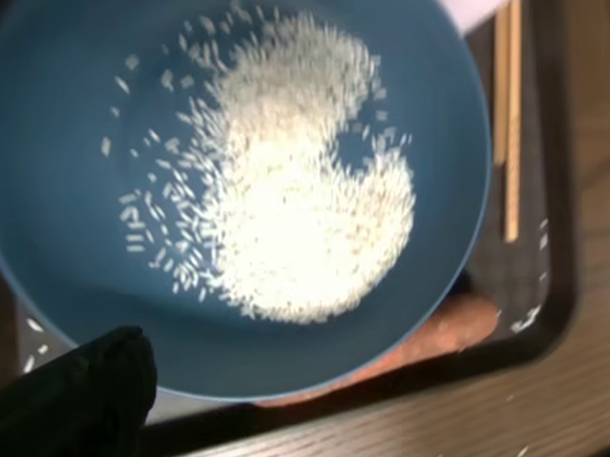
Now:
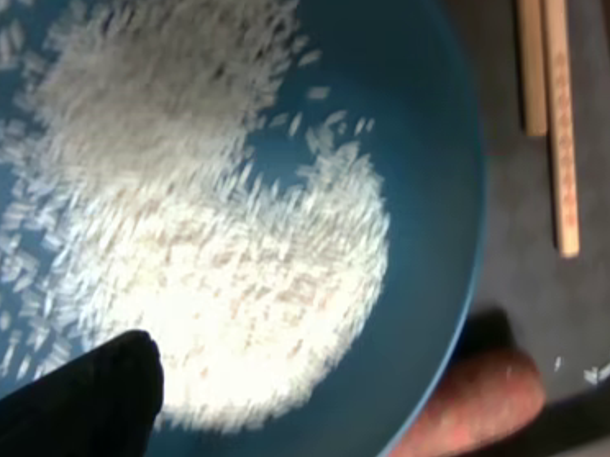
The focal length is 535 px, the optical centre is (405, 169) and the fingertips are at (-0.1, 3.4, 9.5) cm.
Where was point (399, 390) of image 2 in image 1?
[415, 304]
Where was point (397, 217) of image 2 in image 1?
[420, 196]
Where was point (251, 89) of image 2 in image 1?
[344, 106]
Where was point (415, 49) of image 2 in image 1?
[451, 96]
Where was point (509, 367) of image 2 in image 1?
[480, 299]
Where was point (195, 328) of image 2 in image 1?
[292, 249]
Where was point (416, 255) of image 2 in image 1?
[434, 217]
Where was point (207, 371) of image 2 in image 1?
[296, 279]
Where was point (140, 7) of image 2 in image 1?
[290, 46]
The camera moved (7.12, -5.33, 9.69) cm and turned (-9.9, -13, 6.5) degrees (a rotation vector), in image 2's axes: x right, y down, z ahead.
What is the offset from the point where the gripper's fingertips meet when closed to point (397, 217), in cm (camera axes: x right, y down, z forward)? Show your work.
Match in image 1: (420, 196)
Lens distortion: small
Without the rotation = (420, 196) rotated by (9.9, 13, -6.5) degrees = (543, 93)
Disparity in x = 543 - 397 = 146 px
Pixels from centre = 543 - 405 = 138 px
Depth = (focal length × move right - pixels from centre × move ahead) / disparity = (535 × 7.12 - 138 × 9.69) / 146 = (3809.2 - 1337.22) / 146 = 2471.98 / 146 = 16.9 cm
Right of the camera = (x - centre x) × depth / focal length = (397 - 405) × 16.9 / 535 = -0.3 cm
Down from the camera = (y - centre y) × depth / focal length = (217 - 169) × 16.9 / 535 = 1.5 cm
From the fingertips = (right, down, depth) - fingertips = (-0.3, 1.5, 16.9) - (-0.1, 3.4, 9.5) = (-0.2, -1.9, 7.4) cm
Would the fingertips close on that exact spot? no
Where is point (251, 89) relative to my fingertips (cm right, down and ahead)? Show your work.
Match in image 1: (344, 106)
Lens distortion: small
Without the rotation = (344, 106) rotated by (9.9, 13, -6.5) degrees = (454, 10)
Disparity in x = 454 - 251 = 203 px
Pixels from centre = 454 - 405 = 49 px
Depth = (focal length × move right - pixels from centre × move ahead) / disparity = (535 × 7.12 - 49 × 9.69) / 203 = (3809.2 - 474.81) / 203 = 3334.39 / 203 = 16.4 cm
Right of the camera = (x - centre x) × depth / focal length = (251 - 405) × 16.4 / 535 = -4.7 cm
Down from the camera = (y - centre y) × depth / focal length = (89 - 169) × 16.4 / 535 = -2.5 cm
From the fingertips = (right, down, depth) - fingertips = (-4.7, -2.5, 16.4) - (-0.1, 3.4, 9.5) = (-4.6, -5.9, 6.9) cm
Would the fingertips close on that exact spot? no
